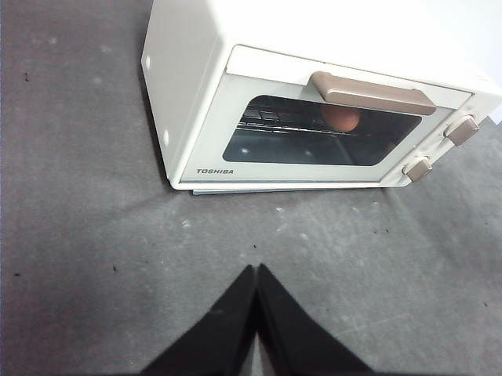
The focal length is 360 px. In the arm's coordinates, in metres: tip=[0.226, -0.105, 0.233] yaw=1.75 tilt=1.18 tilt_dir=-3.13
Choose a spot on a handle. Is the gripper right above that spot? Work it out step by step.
Handle: at (339, 90)
Spot straight below the gripper: below the picture
Offset right in the picture: about 0.072 m
Offset up in the picture: about 0.183 m
Picture right, in the arm's axes = (cos(yaw), sin(yaw)) = (cos(1.75), sin(1.75)) = (-0.178, 0.984)
Picture up, in the arm's axes = (-sin(yaw), cos(yaw)) = (-0.984, -0.178)
Move = offset right * picture right + offset up * picture up = 0.072 * (-0.178, 0.984) + 0.183 * (-0.984, -0.178) = (-0.193, 0.038) m
New position = tip + move = (0.226, -0.105) + (-0.193, 0.038) = (0.033, -0.067) m
Length of the move = sqrt((-0.193)^2 + 0.038^2) = 0.197 m
Lined up (within 0.02 m)? 0.197 >= 0.02, so no
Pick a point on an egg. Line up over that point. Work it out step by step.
Egg: at (340, 117)
Spot straight below the gripper: below the picture
Offset right in the picture: about 0.128 m
Offset up in the picture: about 0.267 m
Picture right, in the arm's axes = (cos(yaw), sin(yaw)) = (cos(1.75), sin(1.75)) = (-0.178, 0.984)
Picture up, in the arm's axes = (-sin(yaw), cos(yaw)) = (-0.984, -0.178)
Move = offset right * picture right + offset up * picture up = 0.128 * (-0.178, 0.984) + 0.267 * (-0.984, -0.178) = (-0.286, 0.078) m
New position = tip + move = (0.226, -0.105) + (-0.286, 0.078) = (-0.060, -0.027) m
Length of the move = sqrt((-0.286)^2 + 0.078^2) = 0.296 m
Lined up already (within 0.02 m)? 0.296 >= 0.02, so no
